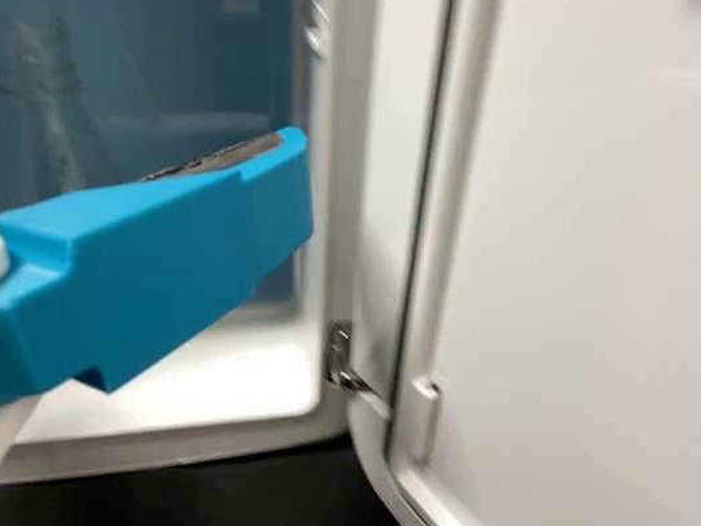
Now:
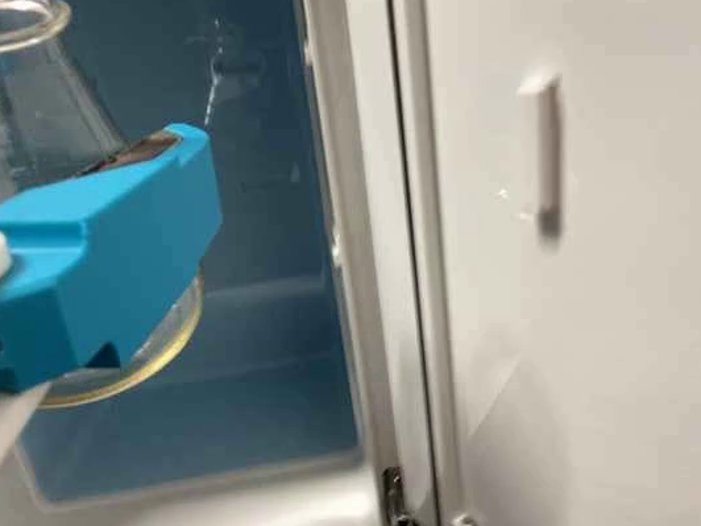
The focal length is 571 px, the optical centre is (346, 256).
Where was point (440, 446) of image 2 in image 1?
[417, 300]
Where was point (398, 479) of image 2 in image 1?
[347, 334]
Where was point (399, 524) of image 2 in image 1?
[343, 382]
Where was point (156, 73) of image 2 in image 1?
out of view
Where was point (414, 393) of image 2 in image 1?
[392, 235]
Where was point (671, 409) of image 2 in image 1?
out of view
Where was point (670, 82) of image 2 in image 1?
out of view
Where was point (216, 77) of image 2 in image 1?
out of view
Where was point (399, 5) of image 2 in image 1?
out of view
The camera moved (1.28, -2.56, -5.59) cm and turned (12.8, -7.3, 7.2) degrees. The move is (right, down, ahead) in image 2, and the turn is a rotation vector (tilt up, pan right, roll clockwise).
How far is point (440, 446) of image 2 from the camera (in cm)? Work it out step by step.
In image 1: (417, 300)
Lens distortion: small
Without the rotation = (417, 300) rotated by (-12.8, 7.3, -7.2) degrees = (511, 421)
Shift in x = 511 - 440 = 71 px
Pixels from centre = 511 - 346 = 165 px
Depth = (focal length * move right - pixels from centre * move ahead) / shift = (571 * 1.28 - 165 * (-5.59)) / 71 = (730.88 - (-922.35)) / 71 = 1653.23 / 71 = 23.3 cm
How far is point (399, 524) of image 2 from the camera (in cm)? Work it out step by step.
In image 1: (343, 382)
Lens distortion: small
Without the rotation = (343, 382) rotated by (-12.8, 7.3, -7.2) degrees = (445, 522)
Shift in x = 445 - 399 = 46 px
Pixels from centre = 445 - 346 = 99 px
Depth = (focal length * move right - pixels from centre * move ahead) / shift = (571 * 1.28 - 99 * (-5.59)) / 46 = (730.88 - (-553.41)) / 46 = 1284.29 / 46 = 27.9 cm
